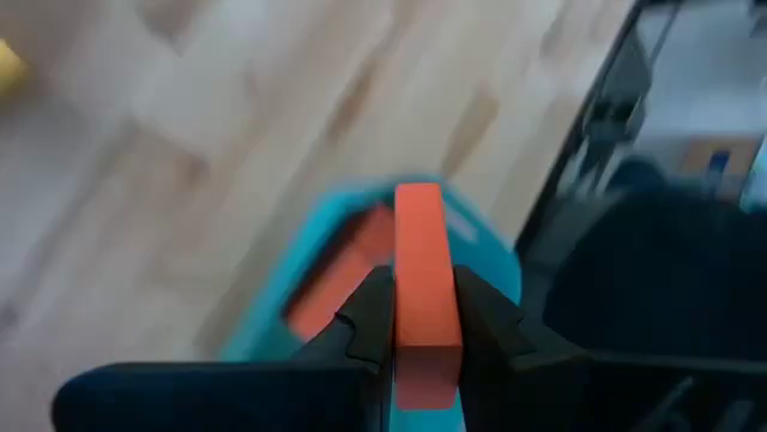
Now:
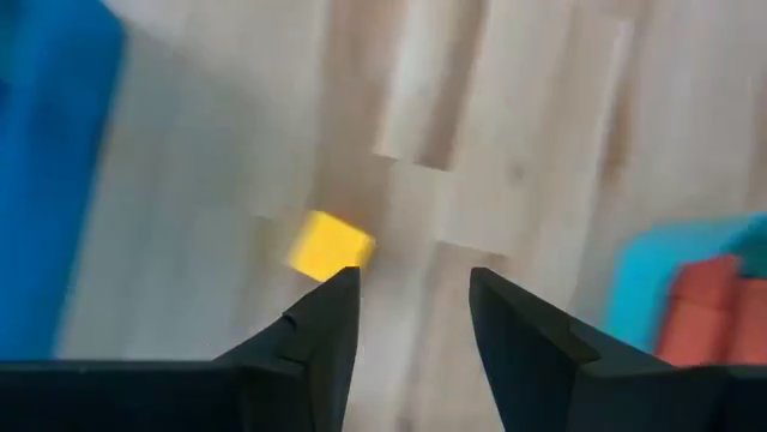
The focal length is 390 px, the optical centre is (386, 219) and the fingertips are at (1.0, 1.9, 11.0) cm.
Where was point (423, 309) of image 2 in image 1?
[88, 183]
